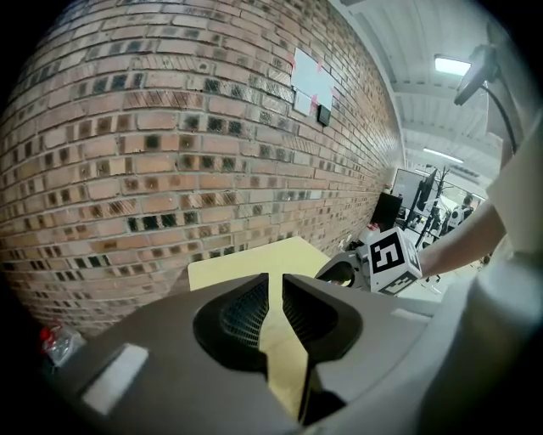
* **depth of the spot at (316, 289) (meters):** 0.074
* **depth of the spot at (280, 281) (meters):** 0.444
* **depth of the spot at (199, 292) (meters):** 0.069
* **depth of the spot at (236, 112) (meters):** 0.341
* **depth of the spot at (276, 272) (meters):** 0.487
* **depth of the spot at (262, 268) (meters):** 0.499
